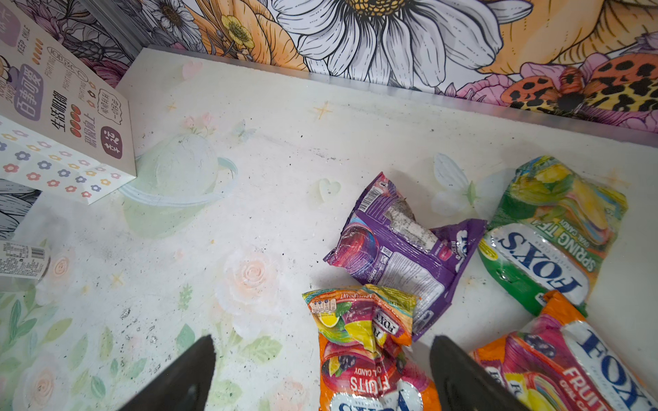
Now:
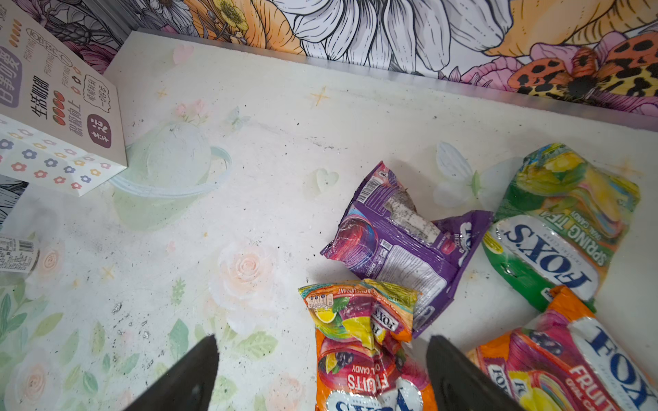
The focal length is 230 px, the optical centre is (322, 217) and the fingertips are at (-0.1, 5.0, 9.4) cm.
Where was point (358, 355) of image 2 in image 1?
[360, 358]
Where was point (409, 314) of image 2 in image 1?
[409, 318]
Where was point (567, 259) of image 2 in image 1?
[558, 265]
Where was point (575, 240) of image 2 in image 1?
[565, 247]
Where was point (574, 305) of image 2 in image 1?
[566, 309]
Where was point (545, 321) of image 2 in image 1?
[539, 324]
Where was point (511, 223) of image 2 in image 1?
[504, 231]
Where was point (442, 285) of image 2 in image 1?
[440, 290]
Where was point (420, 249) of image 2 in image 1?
[419, 256]
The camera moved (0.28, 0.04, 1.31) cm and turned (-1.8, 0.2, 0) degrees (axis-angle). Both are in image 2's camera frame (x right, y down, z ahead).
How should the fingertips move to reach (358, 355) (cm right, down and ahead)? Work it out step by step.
In image 1: (360, 358)
Lens distortion: small
With the camera's turn undone = (360, 358) rotated by (1.8, -0.2, 0) degrees = (358, 348)
Shift in y = 348 - 355 = -7 px, too small to triangulate
Estimated depth ≈ 22.6 cm
Right of the camera ≈ 3.5 cm
Down from the camera ≈ 12.6 cm
Offset = (right, down, depth) - fingertips = (3.5, 12.6, 22.6) - (-0.1, 5.0, 9.4) = (3.6, 7.6, 13.2) cm
Would closing now pinch that exact spot? no
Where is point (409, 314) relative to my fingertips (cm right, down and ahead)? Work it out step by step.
In image 1: (409, 318)
Lens distortion: small
With the camera's turn undone = (409, 318) rotated by (1.8, -0.2, 0) degrees = (407, 309)
Shift in y = 309 - 314 = -5 px, too small to triangulate
Estimated depth ≈ 21.2 cm
Right of the camera ≈ 8.0 cm
Down from the camera ≈ 8.4 cm
Offset = (right, down, depth) - fingertips = (8.0, 8.4, 21.2) - (-0.1, 5.0, 9.4) = (8.1, 3.4, 11.8) cm
Would closing now pinch that exact spot? no
